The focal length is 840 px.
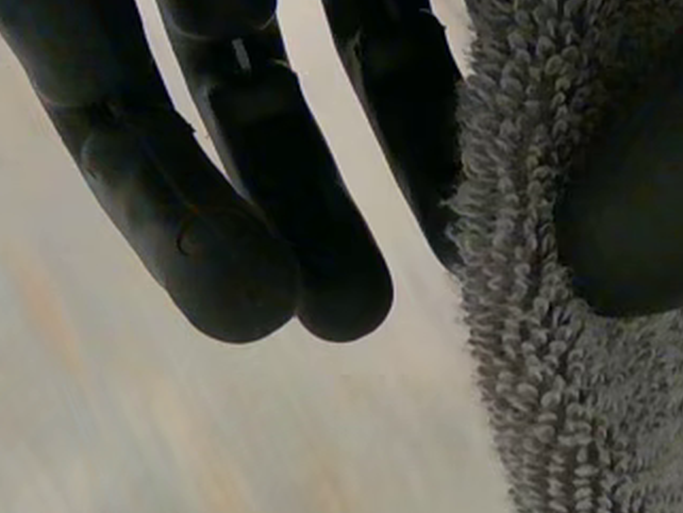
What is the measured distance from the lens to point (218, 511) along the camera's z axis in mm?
499

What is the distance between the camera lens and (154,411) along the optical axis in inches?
20.37

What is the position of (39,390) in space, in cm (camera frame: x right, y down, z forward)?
(-17.7, 8.1, 52.2)

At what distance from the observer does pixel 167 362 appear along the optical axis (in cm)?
52.5

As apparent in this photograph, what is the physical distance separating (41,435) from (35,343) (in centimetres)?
5.5

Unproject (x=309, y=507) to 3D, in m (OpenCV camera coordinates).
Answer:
(-0.019, 0.149, 0.491)

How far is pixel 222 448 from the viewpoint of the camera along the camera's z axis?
0.509m

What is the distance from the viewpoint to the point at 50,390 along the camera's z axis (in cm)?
52.2

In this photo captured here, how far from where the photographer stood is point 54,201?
0.553 metres

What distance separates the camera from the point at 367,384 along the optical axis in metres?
0.499

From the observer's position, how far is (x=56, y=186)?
55.5 cm

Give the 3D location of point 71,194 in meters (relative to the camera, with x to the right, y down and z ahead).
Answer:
(-0.164, -0.036, 0.551)

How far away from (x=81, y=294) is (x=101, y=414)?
0.074 m

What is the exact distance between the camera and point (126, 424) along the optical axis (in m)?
0.516
